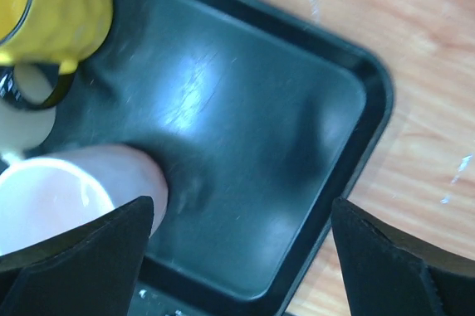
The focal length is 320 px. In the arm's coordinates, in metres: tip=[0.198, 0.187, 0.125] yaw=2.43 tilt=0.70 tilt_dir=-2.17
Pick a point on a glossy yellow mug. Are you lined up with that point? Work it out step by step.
Glossy yellow mug: at (51, 12)
Where the gripper would land if lowered vertically: (260, 164)
Offset right in the picture ~ -0.117 m
Offset up in the picture ~ 0.101 m
Picture right, in the arm's axes = (cos(yaw), sin(yaw)) = (cos(2.43), sin(2.43)) = (-0.757, 0.653)
Picture up, in the arm's axes = (-sin(yaw), cos(yaw)) = (-0.653, -0.757)
Move = offset right * picture right + offset up * picture up = -0.117 * (-0.757, 0.653) + 0.101 * (-0.653, -0.757) = (0.023, -0.153) m
New position = tip + move = (0.198, 0.187) + (0.023, -0.153) = (0.221, 0.034) m
Length of the move = sqrt(0.023**2 + (-0.153)**2) = 0.155 m
Lined up (within 0.02 m)? 0.155 >= 0.02, so no
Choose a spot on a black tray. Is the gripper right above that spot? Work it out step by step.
Black tray: at (260, 111)
Where the gripper would land if lowered vertically: (260, 164)
Offset right in the picture ~ 0.000 m
Offset up in the picture ~ 0.043 m
Picture right, in the arm's axes = (cos(yaw), sin(yaw)) = (cos(2.43), sin(2.43)) = (-0.757, 0.653)
Picture up, in the arm's axes = (-sin(yaw), cos(yaw)) = (-0.653, -0.757)
Move = offset right * picture right + offset up * picture up = 0.000 * (-0.757, 0.653) + 0.043 * (-0.653, -0.757) = (-0.028, -0.033) m
New position = tip + move = (0.198, 0.187) + (-0.028, -0.033) = (0.170, 0.154) m
Length of the move = sqrt((-0.028)**2 + (-0.033)**2) = 0.043 m
Lined up (within 0.02 m)? 0.043 >= 0.02, so no
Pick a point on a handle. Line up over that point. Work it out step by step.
Handle: at (5, 85)
Where the gripper would land if lowered vertically: (260, 164)
Offset right in the picture ~ -0.149 m
Offset up in the picture ~ 0.059 m
Picture right, in the arm's axes = (cos(yaw), sin(yaw)) = (cos(2.43), sin(2.43)) = (-0.757, 0.653)
Picture up, in the arm's axes = (-sin(yaw), cos(yaw)) = (-0.653, -0.757)
Move = offset right * picture right + offset up * picture up = -0.149 * (-0.757, 0.653) + 0.059 * (-0.653, -0.757) = (0.074, -0.142) m
New position = tip + move = (0.198, 0.187) + (0.074, -0.142) = (0.272, 0.045) m
Length of the move = sqrt(0.074**2 + (-0.142)**2) = 0.160 m
Already lined up (within 0.02 m)? 0.160 >= 0.02, so no
